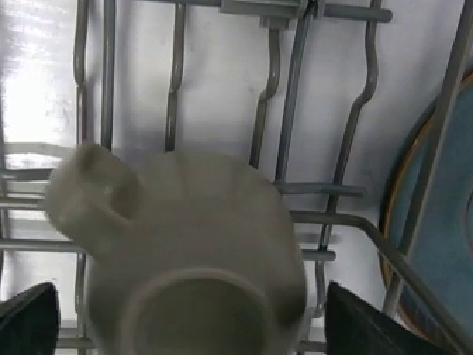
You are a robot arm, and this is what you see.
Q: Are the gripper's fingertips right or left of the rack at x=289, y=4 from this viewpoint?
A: Left
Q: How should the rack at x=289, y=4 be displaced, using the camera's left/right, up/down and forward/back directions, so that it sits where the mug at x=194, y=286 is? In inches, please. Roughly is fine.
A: 1 inch left, 3 inches down, 1 inch back
